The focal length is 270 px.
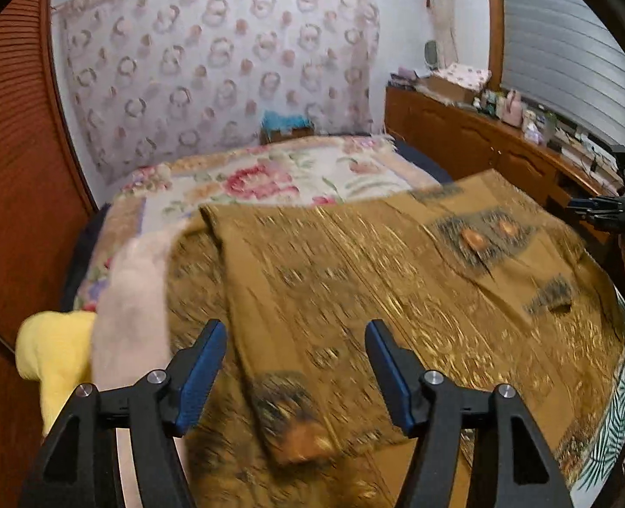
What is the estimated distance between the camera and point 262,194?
0.880 m

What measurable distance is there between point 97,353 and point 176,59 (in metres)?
1.799

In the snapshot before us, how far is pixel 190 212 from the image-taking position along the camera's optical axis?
0.792 meters

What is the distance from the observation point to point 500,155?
3.575 ft

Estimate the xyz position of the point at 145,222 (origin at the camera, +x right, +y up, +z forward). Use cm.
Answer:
(-52.8, 10.4, 72.9)

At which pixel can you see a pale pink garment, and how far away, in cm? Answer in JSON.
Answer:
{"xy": [132, 296], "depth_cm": 18.1}

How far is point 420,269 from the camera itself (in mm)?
253

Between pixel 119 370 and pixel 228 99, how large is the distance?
5.895 ft

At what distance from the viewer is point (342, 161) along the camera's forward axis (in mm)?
1093

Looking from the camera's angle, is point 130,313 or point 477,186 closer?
point 130,313

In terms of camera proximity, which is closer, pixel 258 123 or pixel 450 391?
pixel 450 391

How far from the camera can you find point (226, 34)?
1.200m

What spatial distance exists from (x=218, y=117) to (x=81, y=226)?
46.79 inches

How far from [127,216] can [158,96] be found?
3.698 feet

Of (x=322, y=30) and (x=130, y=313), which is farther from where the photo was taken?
(x=322, y=30)

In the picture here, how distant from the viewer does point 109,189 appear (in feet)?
4.927

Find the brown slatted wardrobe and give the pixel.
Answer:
(2, 175)

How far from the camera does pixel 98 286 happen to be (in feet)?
1.521

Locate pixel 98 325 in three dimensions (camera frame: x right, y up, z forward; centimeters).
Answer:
(-18.4, -6.2, 17.0)

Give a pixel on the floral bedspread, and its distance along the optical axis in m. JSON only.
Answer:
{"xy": [267, 180], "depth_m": 0.961}
